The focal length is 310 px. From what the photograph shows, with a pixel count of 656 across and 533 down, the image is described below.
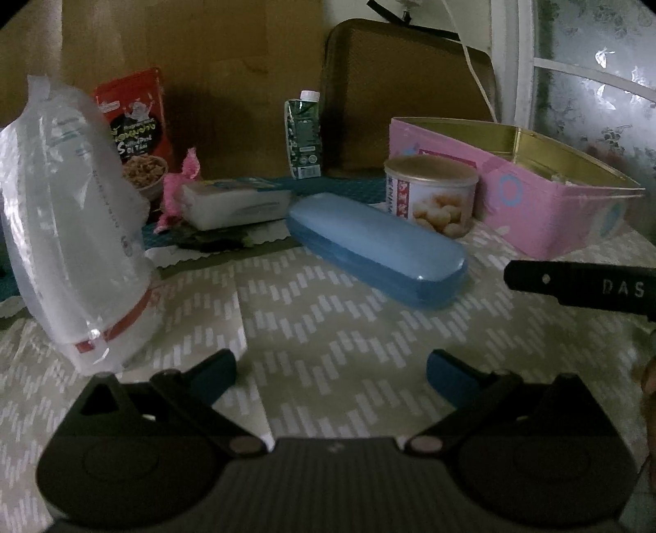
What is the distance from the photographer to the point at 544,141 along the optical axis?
400 mm

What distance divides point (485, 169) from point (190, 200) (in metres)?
0.257

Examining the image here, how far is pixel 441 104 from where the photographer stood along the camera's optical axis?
0.441m

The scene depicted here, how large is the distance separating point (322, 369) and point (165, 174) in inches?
11.71

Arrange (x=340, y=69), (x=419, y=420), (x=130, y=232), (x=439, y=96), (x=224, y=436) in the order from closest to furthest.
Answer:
(x=224, y=436) → (x=419, y=420) → (x=130, y=232) → (x=340, y=69) → (x=439, y=96)

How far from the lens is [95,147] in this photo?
0.353 ft

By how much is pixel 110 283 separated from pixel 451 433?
160 millimetres

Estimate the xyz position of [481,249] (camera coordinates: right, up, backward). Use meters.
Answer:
(0.116, 0.027, -0.223)

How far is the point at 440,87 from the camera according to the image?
42.6 centimetres

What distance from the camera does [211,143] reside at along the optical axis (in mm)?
390

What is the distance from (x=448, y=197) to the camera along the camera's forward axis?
8.57 inches

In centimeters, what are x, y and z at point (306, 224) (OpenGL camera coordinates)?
(-2.0, 4.1, -21.2)

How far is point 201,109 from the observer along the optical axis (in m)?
0.358

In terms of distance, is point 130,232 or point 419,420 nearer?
point 419,420

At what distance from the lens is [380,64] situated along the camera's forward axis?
0.387m

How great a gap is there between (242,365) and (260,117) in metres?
0.381

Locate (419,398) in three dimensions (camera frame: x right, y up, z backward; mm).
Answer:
(38, -52, -128)

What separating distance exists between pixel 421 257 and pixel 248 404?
11.6 centimetres

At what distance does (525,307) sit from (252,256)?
0.646 ft

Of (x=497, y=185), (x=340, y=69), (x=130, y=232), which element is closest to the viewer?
(x=130, y=232)

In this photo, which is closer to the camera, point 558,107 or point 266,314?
point 266,314

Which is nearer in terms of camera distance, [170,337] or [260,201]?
[170,337]

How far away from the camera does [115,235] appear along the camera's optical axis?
130 mm
